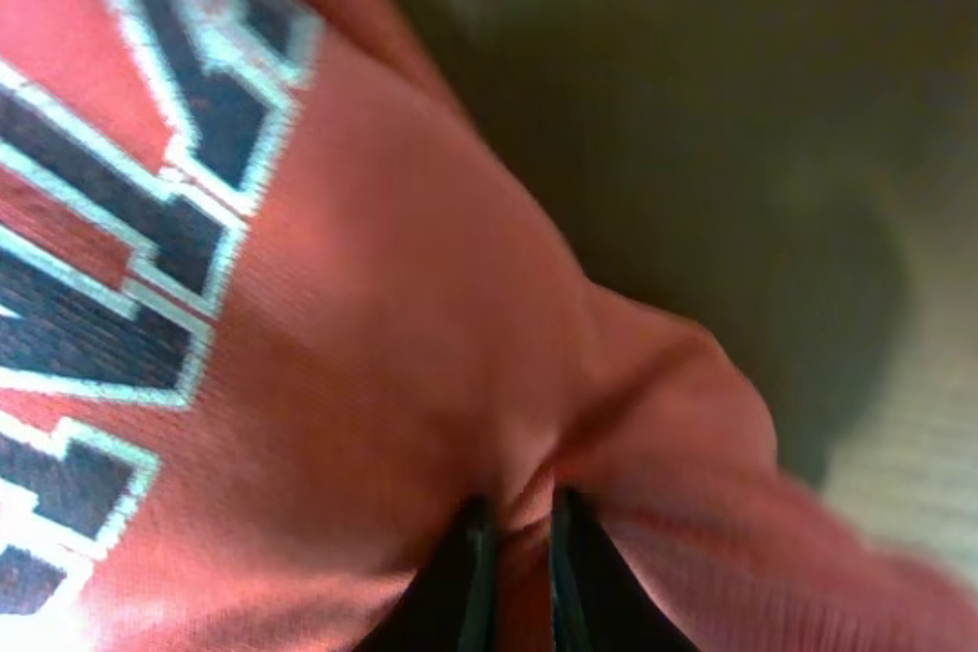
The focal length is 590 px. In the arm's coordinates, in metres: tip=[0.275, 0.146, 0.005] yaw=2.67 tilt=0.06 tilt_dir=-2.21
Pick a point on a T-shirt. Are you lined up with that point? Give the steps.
T-shirt: at (292, 345)
Where the gripper would land: (516, 539)
Gap right in the image ≈ -0.034 m
Gap up in the image ≈ 0.031 m
Image right, in the arm's axes = (cos(yaw), sin(yaw)) = (cos(2.67), sin(2.67)) = (-0.891, 0.454)
Image up, in the arm's axes = (-sin(yaw), cos(yaw)) = (-0.454, -0.891)
Move = gap right · image right + gap up · image up = -0.034 · (-0.891, 0.454) + 0.031 · (-0.454, -0.891) = (0.016, -0.043) m
Goal = tip + move = (0.275, 0.146) + (0.016, -0.043) = (0.291, 0.103) m
Distance to move = √(0.016² + (-0.043)²) = 0.046 m
Lined up (within 0.02 m)? 0.046 ≥ 0.02, so no
